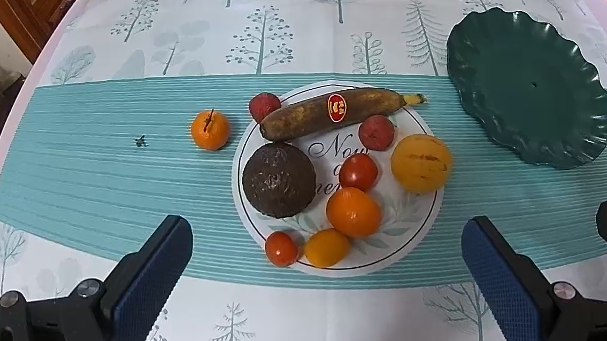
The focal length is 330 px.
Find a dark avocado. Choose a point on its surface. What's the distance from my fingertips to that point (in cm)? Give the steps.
Where the fingertips would meet: at (322, 212), depth ≈ 13.1 cm
Dark avocado: at (278, 180), depth ≈ 24.9 cm
Forward = object depth - fingertip depth = 24.9 - 13.1 = 11.8 cm
Right of the fingertips ≈ -3.4 cm
Down from the fingertips ≈ 0.7 cm
Total distance = √(forward² + right² + down²) = √(11.8² + (-3.4)² + 0.7²) = 12.3 cm
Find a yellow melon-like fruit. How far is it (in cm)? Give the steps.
Pixel: (420, 163)
Opposite edges: (400, 184), (442, 142)
Apparent span = √((442 - 400)² + (184 - 142)²) = 59 px
Actual span ≈ 5.0 cm
Depth = focal length · actual span / apparent span = 330 · 5.0 / 59 = 28.0 cm
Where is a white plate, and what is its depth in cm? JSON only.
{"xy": [411, 225], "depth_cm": 27.8}
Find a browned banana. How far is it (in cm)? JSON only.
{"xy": [336, 113], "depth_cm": 30.0}
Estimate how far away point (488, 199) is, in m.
0.285
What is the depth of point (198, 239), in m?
0.275
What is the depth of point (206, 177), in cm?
30.7
